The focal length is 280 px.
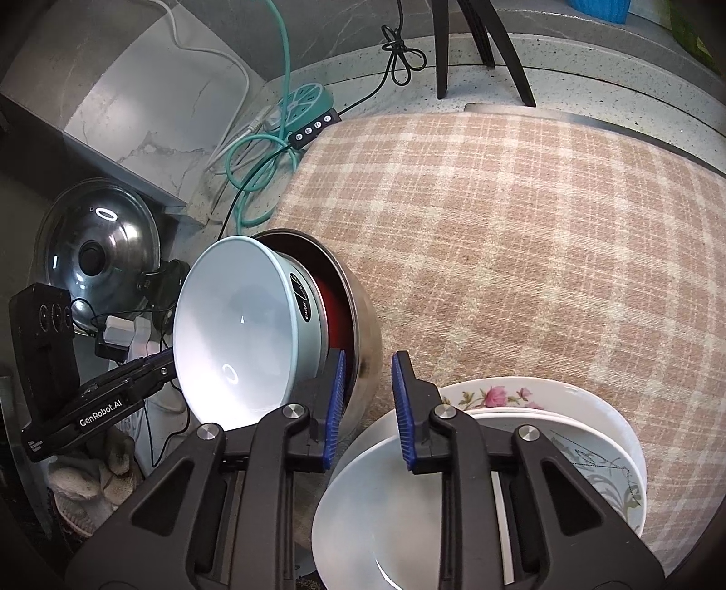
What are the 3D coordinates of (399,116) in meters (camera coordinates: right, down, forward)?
(0.036, -0.176, 0.249)

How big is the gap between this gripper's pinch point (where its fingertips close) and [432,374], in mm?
56

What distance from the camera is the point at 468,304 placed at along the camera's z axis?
166mm

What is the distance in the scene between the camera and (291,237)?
0.509ft

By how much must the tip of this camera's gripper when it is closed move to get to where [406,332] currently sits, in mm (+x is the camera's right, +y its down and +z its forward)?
(26, -7, 51)

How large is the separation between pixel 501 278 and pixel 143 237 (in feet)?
1.955

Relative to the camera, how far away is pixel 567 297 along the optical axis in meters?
0.138

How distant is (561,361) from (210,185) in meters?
0.517

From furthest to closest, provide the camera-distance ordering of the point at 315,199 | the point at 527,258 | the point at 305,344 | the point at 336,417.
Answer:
1. the point at 315,199
2. the point at 527,258
3. the point at 305,344
4. the point at 336,417

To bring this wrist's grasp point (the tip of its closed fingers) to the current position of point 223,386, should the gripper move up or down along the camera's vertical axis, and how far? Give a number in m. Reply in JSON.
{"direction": "down", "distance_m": 0.023}

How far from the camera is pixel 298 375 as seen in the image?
0.109 metres

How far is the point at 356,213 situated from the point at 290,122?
22.9 cm

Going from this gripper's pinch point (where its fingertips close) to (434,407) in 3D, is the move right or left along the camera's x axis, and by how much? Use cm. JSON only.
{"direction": "right", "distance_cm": 2.1}

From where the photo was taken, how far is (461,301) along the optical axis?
0.555ft

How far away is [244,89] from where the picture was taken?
0.398 m

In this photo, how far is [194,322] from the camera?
15.6cm

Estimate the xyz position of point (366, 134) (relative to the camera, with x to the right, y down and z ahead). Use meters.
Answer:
(0.002, -0.157, 0.257)

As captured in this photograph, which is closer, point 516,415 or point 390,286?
point 516,415

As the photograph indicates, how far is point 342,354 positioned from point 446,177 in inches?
6.27

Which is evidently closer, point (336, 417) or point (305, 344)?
point (336, 417)

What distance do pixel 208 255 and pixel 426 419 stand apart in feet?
0.478

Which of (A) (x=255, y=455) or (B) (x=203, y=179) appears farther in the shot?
(B) (x=203, y=179)

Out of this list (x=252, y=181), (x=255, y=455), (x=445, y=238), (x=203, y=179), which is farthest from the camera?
(x=203, y=179)

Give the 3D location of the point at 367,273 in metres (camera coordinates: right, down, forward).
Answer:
(0.002, -0.010, 0.206)

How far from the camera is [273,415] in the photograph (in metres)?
0.075

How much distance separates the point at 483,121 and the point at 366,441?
0.264 m

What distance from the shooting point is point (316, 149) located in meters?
0.276
